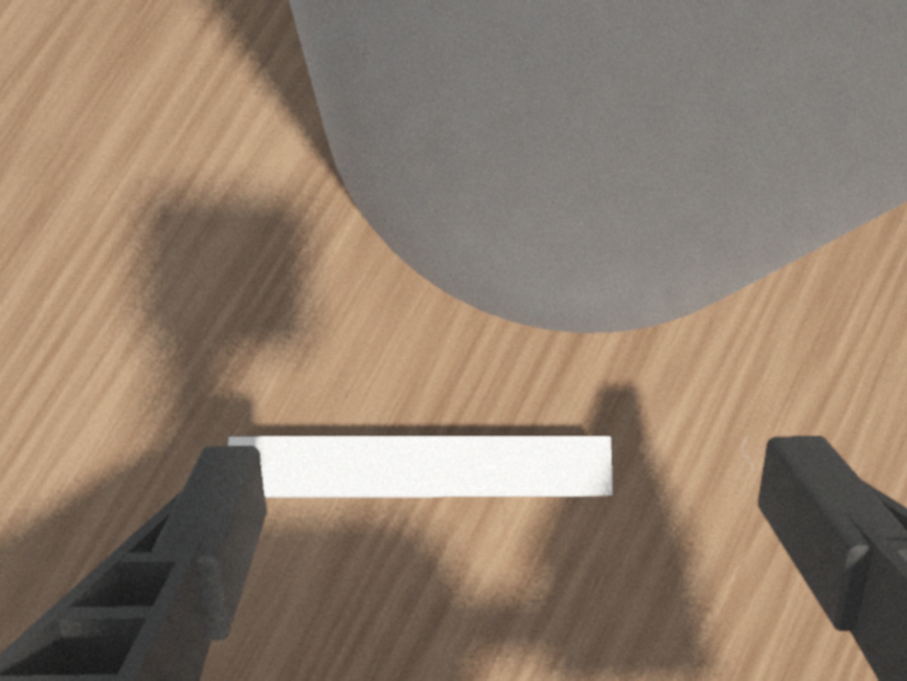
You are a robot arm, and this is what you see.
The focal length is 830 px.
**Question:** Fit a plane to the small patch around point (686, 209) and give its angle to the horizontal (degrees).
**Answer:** 88°

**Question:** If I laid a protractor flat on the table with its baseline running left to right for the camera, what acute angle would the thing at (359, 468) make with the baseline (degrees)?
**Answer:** 1°

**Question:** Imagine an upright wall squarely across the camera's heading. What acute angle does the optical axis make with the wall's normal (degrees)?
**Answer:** 78°

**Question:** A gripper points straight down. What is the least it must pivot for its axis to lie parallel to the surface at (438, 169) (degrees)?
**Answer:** 2°

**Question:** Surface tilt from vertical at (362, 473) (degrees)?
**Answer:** 90°

